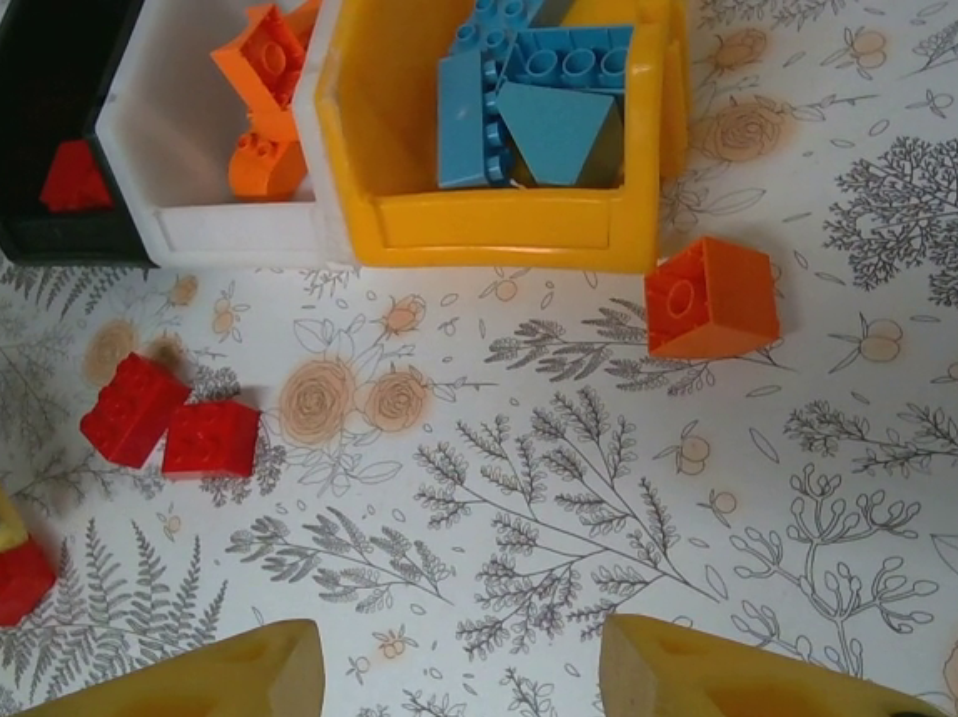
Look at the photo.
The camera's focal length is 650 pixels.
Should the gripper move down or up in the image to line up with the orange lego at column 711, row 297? up
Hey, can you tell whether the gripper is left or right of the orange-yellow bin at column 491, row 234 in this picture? left
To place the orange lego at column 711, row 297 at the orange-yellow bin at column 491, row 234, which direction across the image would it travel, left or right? left
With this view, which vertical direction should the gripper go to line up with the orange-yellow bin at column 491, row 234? up
